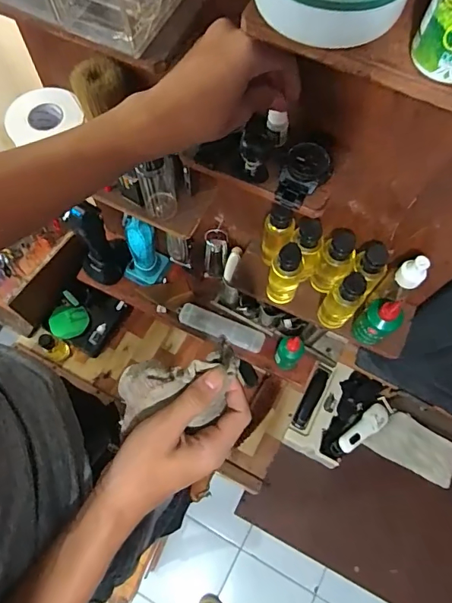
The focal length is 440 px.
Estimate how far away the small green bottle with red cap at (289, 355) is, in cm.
74.9
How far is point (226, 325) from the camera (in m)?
0.794
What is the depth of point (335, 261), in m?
0.533
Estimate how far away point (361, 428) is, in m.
0.969
